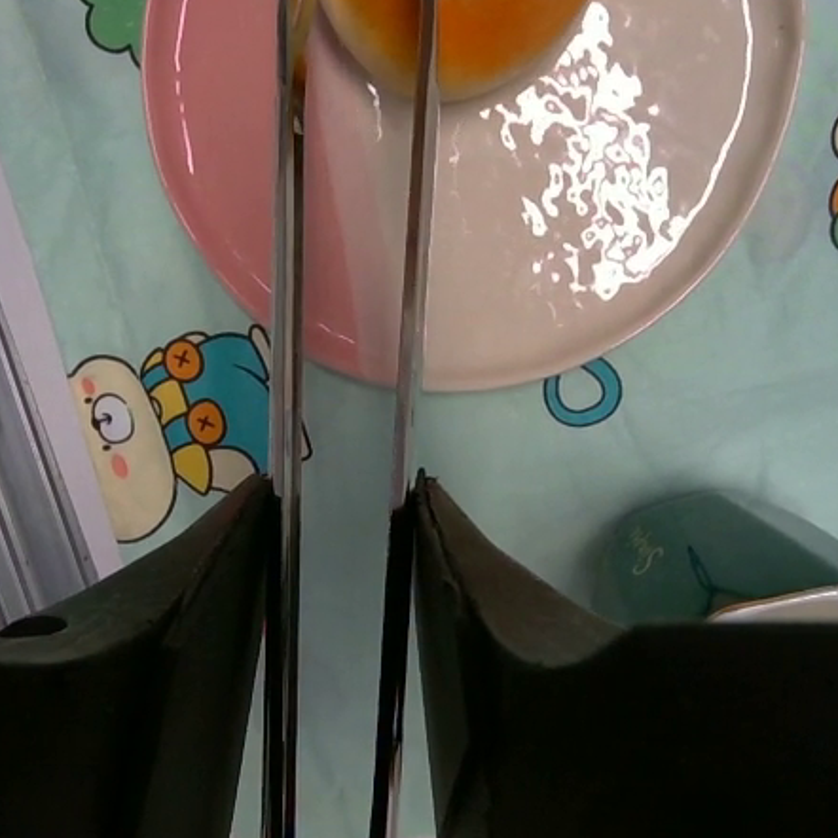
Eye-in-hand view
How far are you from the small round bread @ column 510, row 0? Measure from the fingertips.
Roughly 14.7 centimeters.
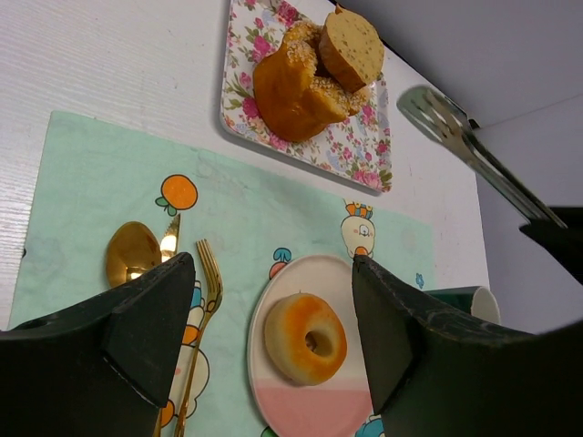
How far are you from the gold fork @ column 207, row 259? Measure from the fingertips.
Roughly 18.9 centimeters.
